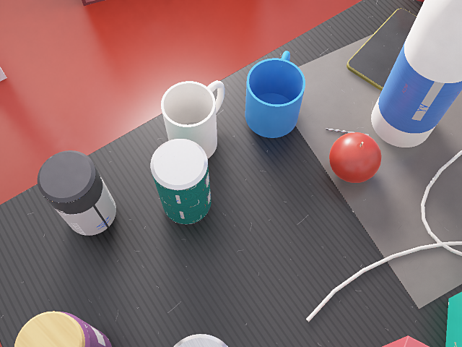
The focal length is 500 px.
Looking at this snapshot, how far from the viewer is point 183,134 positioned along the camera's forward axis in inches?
24.92

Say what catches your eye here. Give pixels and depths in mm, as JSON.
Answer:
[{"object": "can", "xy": [182, 180], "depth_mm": 559}, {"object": "mug", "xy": [275, 90], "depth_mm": 743}]

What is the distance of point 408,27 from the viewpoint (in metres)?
0.799

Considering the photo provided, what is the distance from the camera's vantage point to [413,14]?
825 mm

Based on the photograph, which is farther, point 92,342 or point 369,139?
point 369,139

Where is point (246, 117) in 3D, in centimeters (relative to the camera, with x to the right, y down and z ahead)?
(2.3, -8.1, 72.3)

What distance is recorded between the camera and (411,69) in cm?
58.7

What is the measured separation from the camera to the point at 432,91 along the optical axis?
1.939 feet

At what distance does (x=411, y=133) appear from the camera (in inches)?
26.69

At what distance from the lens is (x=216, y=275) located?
63.5cm

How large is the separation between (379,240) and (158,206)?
0.298 m

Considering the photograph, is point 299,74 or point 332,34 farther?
point 332,34

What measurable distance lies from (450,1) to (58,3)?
169.9 centimetres

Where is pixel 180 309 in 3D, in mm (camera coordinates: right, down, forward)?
(-63, 169, 617)

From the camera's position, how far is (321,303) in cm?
61.4

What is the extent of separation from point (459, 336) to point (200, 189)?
1.117 feet

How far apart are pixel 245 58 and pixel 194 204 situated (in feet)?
4.102

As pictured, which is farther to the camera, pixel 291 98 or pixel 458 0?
pixel 291 98
